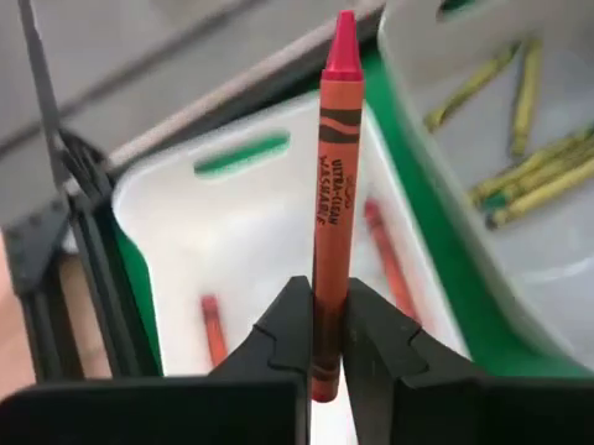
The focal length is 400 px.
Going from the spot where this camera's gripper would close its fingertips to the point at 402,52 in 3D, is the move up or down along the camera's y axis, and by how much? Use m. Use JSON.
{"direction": "up", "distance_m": 0.115}

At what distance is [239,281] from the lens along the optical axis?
260mm

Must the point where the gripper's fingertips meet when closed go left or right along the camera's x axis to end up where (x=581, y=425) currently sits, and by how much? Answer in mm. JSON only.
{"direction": "right", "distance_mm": 17}

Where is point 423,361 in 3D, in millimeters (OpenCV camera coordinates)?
(20, 22, 63)

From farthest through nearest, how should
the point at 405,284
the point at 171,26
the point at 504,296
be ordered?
1. the point at 171,26
2. the point at 405,284
3. the point at 504,296

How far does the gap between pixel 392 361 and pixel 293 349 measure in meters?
0.016

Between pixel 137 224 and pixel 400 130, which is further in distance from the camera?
pixel 400 130

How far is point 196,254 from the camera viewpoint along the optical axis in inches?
10.30

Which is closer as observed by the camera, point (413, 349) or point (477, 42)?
point (413, 349)

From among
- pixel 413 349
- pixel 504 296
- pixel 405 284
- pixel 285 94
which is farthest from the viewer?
pixel 285 94

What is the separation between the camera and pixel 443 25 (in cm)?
22.4

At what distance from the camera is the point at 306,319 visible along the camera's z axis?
0.079m

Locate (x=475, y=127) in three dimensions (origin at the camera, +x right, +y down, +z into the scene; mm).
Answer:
(111, -59, 251)

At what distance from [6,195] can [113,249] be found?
5.249ft

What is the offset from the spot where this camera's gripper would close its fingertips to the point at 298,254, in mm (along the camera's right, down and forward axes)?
(-7, 0, 147)

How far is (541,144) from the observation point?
0.238 m

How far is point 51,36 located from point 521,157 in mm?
2063

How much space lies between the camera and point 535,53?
0.819 feet

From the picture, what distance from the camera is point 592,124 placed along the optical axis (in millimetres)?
233

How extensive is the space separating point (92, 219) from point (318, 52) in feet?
0.663

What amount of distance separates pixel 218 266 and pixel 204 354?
56mm

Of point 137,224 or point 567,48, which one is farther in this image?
point 567,48

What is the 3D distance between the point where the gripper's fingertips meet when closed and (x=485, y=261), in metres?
0.128

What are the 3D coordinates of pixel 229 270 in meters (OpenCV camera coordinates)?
(-0.045, 0.031, 0.263)

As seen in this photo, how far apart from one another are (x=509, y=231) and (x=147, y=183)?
0.667ft

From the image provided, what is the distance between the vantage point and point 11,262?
0.288 m

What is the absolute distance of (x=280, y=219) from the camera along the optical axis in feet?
0.866
